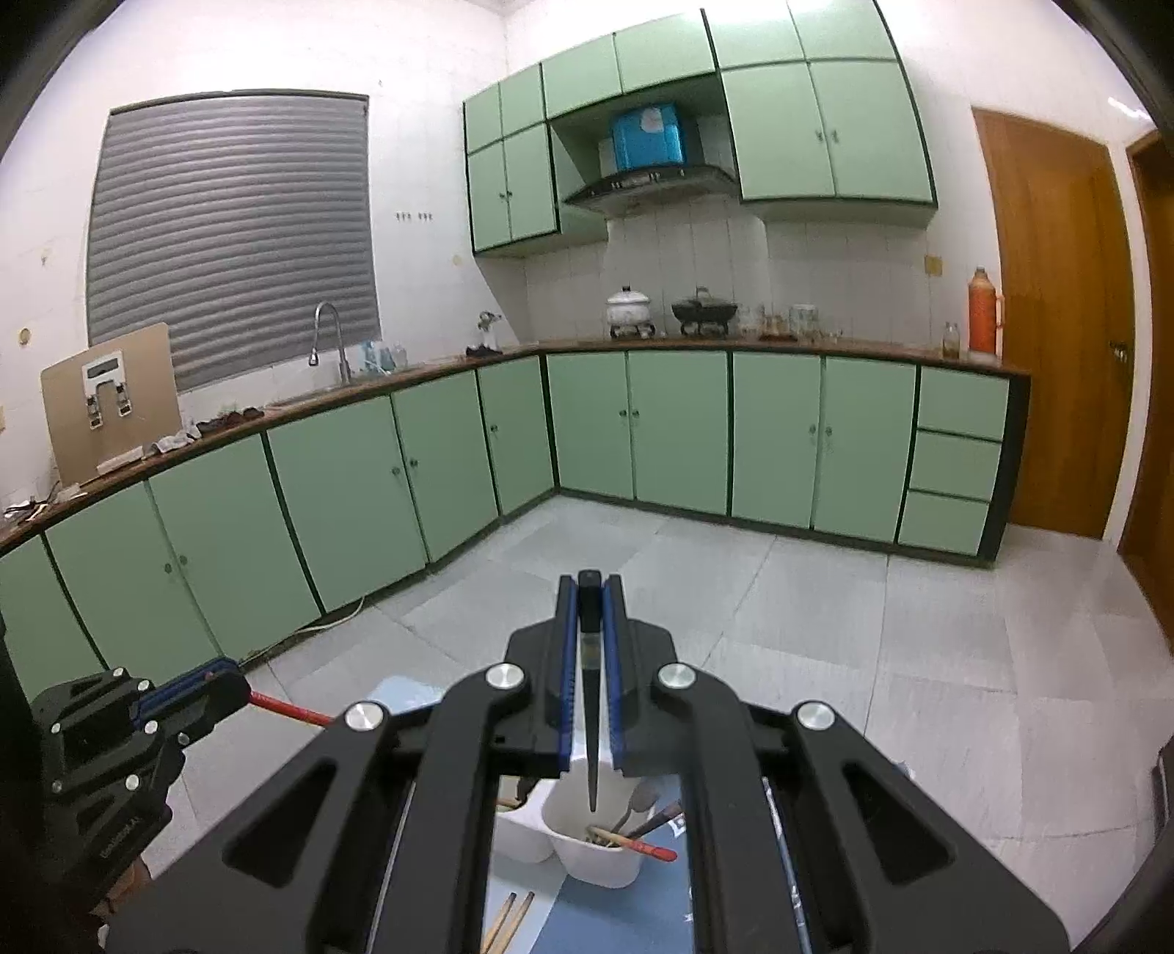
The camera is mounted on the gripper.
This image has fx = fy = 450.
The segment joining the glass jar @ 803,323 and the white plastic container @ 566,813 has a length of 68.5 inches.
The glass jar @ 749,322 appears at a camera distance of 65.7 inches.
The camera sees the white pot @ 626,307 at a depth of 80.9 inches.
